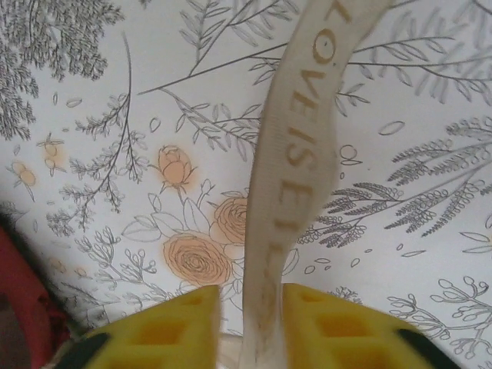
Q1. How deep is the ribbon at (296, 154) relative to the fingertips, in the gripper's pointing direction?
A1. 1.1 in.

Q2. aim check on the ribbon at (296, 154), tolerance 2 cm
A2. Nope.

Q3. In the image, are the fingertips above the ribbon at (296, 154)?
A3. Nope.

